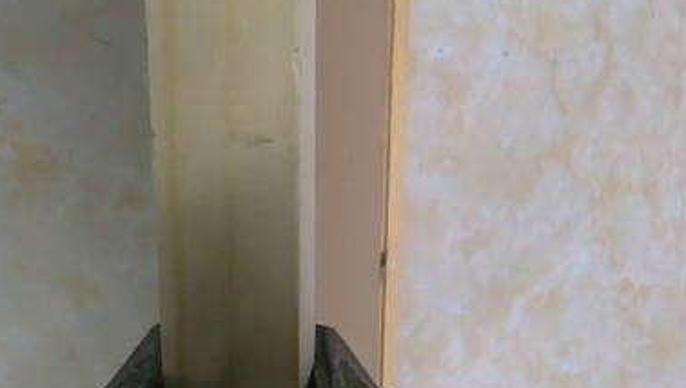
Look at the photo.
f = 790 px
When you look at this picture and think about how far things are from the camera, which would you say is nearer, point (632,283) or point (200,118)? Point (200,118)
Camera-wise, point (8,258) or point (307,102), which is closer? Point (307,102)
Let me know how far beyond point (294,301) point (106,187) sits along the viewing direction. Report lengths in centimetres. 23.8 centimetres
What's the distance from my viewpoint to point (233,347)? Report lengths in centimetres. 11.1 centimetres
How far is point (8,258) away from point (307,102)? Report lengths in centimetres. 26.2 centimetres
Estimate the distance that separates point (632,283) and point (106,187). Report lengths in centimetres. 44.0 centimetres
